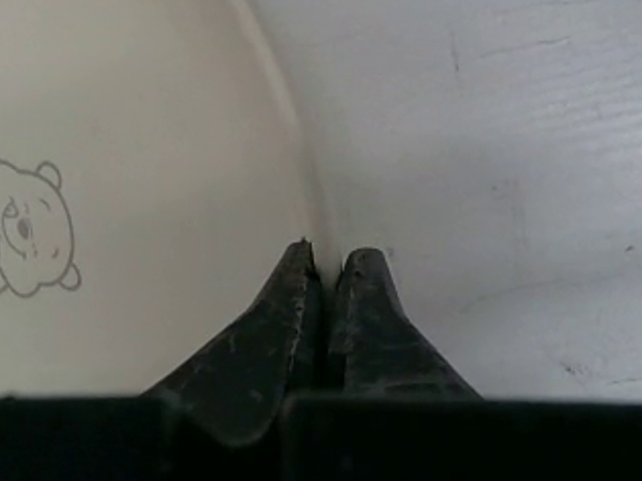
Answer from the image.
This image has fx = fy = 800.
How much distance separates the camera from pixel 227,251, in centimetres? Roughly 15.8 cm.
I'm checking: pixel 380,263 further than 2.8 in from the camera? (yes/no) yes
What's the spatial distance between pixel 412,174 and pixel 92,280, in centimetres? Somewhere around 7.7 cm.
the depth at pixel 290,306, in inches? 4.4 in, roughly.
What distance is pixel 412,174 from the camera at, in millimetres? That's 192 mm.
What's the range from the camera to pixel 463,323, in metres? 0.191 m, roughly.
